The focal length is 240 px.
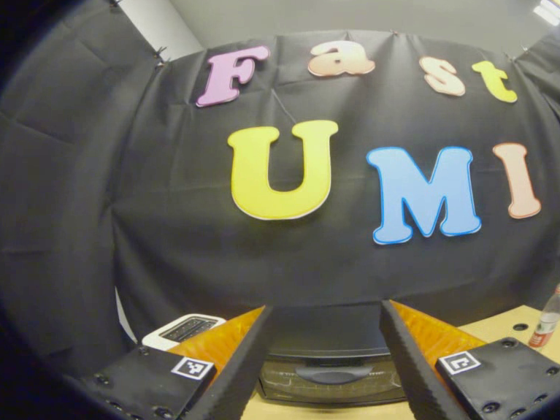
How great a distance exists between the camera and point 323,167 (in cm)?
64.7

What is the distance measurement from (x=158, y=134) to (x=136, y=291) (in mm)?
702

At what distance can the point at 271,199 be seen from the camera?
66.0 cm

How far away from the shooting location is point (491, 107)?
55.1 centimetres

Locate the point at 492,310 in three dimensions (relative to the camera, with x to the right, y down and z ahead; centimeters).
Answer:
(68.6, 40.8, 46.3)

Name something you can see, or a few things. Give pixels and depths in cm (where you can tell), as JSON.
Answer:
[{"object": "bottle", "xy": [547, 316]}, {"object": "electric oven", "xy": [331, 373], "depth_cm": 25.9}]

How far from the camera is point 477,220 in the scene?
0.524 meters

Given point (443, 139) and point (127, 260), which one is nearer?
point (443, 139)

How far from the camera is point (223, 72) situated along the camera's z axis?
2.825 feet

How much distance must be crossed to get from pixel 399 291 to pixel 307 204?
1.267 ft

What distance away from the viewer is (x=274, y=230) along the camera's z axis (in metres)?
0.657

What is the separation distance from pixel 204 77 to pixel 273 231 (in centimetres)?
85.6

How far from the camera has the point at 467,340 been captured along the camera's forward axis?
70 mm

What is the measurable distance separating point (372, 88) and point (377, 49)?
0.315 meters

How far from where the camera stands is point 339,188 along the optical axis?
25.21 inches

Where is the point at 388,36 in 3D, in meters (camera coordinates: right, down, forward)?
(0.471, -0.967, 0.734)

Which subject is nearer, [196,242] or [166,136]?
[196,242]
